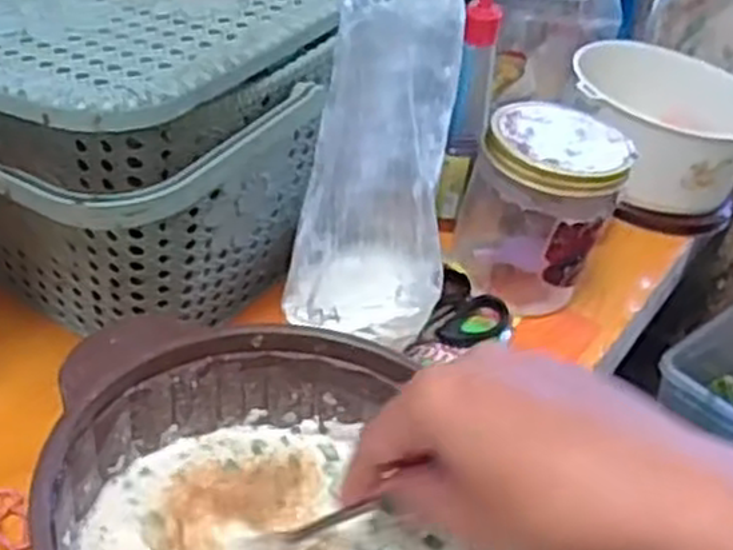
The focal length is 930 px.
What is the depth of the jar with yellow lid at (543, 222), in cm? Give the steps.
Edge pixels: (597, 120), (512, 314)
Real size: about 13.8 cm
Apparent size = sqrt((597 - 512)^2 + (314 - 120)^2) = 212 px
Depth = focal length * real size / apparent size = 930 * 13.8 / 212 = 60.5 cm
